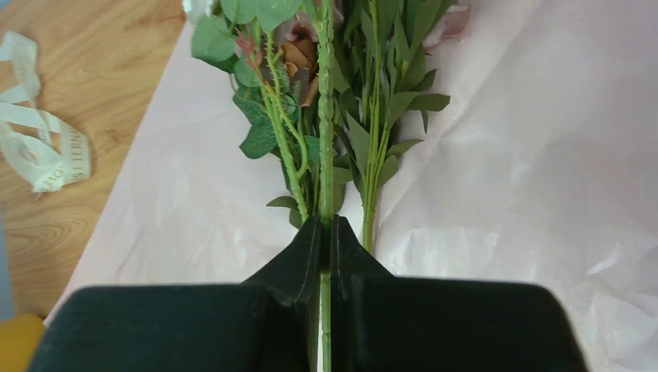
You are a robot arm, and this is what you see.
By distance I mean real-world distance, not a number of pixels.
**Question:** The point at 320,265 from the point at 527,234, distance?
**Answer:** 0.169 meters

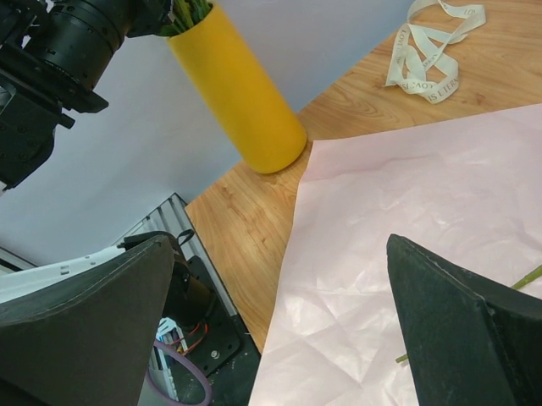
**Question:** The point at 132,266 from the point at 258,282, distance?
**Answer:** 0.417 meters

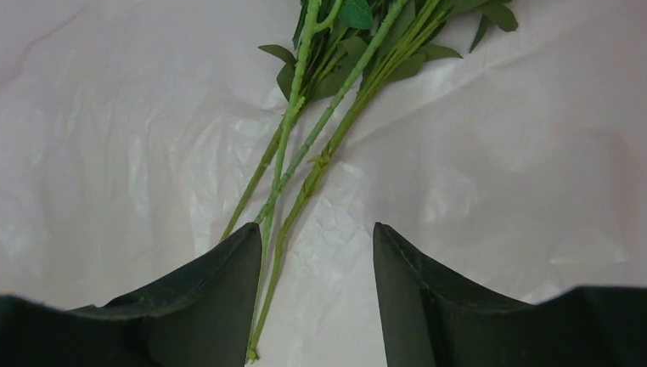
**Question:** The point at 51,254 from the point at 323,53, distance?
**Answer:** 0.297 meters

